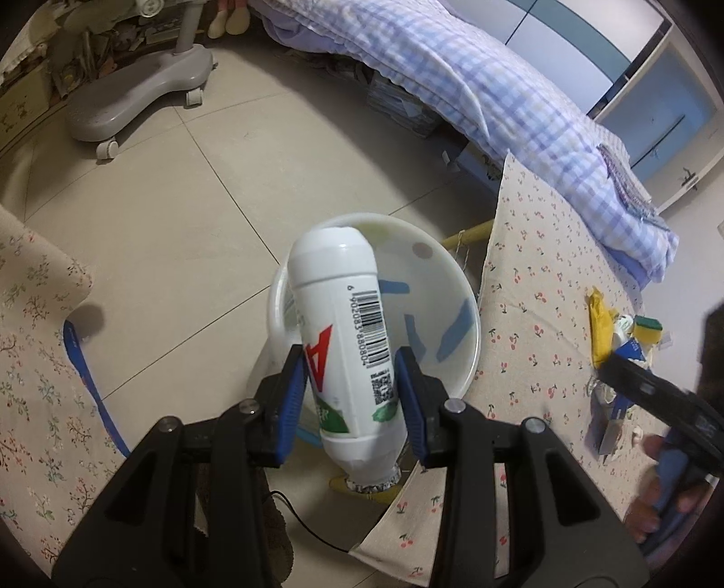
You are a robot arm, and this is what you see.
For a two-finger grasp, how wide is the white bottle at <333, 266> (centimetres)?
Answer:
Approximately 3.1 cm
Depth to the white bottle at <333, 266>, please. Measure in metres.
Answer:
Approximately 0.099 m
